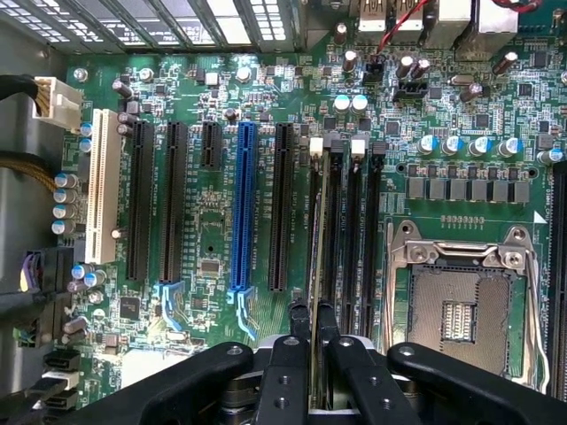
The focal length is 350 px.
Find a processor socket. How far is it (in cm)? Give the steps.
Location: (461, 310)
Edge pixels: (385, 301), (540, 308)
Apparent size = sqrt((540 - 385)**2 + (308 - 301)**2) = 155 px
Actual size ~ 7.6 cm
Depth = focal length * actual size / apparent size = 350 * 7.6 / 155 = 17.2 cm
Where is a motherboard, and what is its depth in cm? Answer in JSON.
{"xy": [204, 239], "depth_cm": 19.8}
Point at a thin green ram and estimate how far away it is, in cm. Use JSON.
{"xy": [313, 257], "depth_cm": 18.7}
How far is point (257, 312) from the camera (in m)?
0.19
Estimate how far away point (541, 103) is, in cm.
17.8
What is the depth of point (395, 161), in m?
0.19
